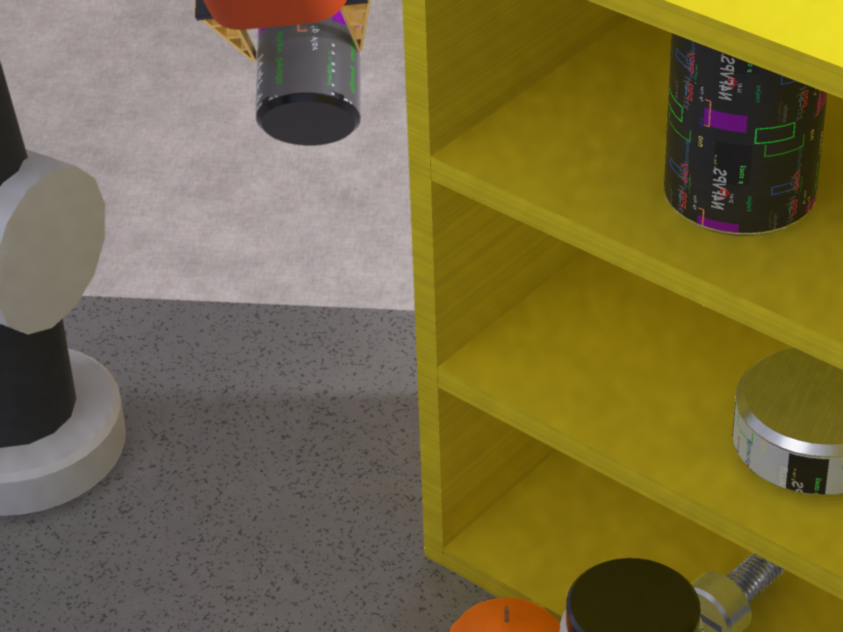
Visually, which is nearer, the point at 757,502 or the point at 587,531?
the point at 757,502

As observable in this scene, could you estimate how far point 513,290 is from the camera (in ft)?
3.94

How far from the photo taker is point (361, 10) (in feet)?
4.80

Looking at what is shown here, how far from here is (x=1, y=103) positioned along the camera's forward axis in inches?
46.24

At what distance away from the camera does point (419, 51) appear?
41.28 inches

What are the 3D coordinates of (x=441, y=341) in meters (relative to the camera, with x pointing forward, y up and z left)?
(1.163, -0.014, -0.011)

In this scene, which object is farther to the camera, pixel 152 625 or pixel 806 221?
pixel 152 625

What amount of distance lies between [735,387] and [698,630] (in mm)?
157

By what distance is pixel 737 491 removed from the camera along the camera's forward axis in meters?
1.09

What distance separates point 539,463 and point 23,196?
35.4 centimetres

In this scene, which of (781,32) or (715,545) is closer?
(781,32)

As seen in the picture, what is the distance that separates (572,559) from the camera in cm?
124.8

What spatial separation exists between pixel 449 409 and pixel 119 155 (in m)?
1.59

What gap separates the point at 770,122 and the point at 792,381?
174 millimetres

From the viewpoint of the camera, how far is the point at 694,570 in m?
1.24

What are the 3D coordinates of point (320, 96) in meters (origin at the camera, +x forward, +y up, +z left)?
(1.478, 0.152, 0.070)

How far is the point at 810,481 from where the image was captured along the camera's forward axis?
3.517ft

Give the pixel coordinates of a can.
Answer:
[308,82]
